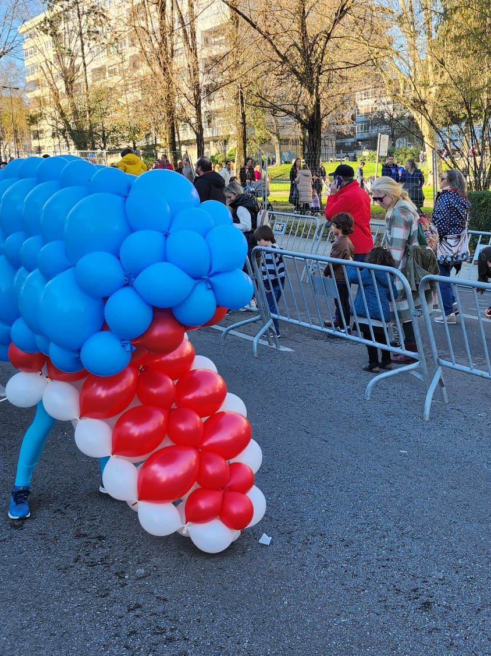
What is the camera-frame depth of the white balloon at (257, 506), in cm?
363.5
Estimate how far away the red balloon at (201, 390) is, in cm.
349.0
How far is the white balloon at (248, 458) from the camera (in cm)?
367.8
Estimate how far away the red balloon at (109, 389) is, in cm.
337.1
